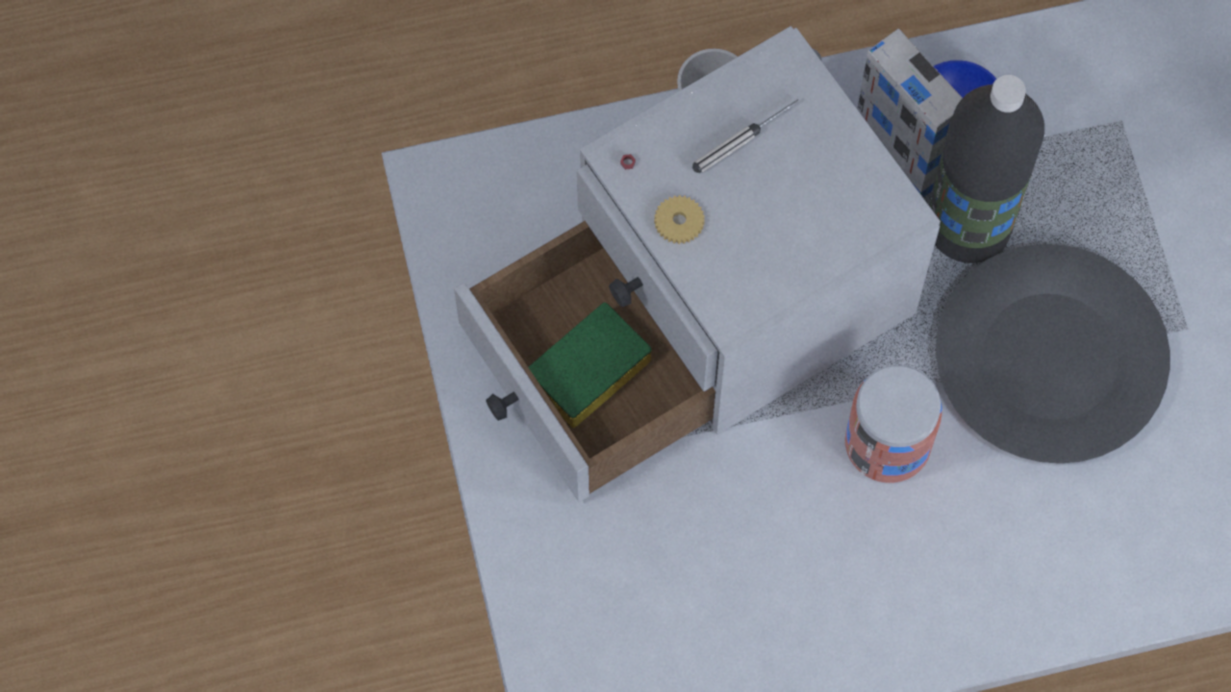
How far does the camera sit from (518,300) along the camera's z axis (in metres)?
2.818

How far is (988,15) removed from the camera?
12.479 ft

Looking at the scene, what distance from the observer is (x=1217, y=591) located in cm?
272.2

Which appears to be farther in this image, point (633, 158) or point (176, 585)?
point (176, 585)

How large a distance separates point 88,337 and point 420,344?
43.0cm

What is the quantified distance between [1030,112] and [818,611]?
0.521 metres

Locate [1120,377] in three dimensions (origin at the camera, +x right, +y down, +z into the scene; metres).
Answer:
(0.503, 0.031, 2.794)

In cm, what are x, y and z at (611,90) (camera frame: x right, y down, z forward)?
(-0.6, -34.2, 376.4)

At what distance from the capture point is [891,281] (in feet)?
8.786

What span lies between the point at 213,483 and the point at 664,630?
103.1 centimetres

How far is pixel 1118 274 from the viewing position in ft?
9.264

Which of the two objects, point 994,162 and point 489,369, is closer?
point 994,162

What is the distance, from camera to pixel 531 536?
2742 millimetres

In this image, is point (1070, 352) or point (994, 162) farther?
point (1070, 352)

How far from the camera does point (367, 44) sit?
3.789 m

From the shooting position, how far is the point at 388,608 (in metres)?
3.512

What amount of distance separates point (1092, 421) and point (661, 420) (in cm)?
43.5
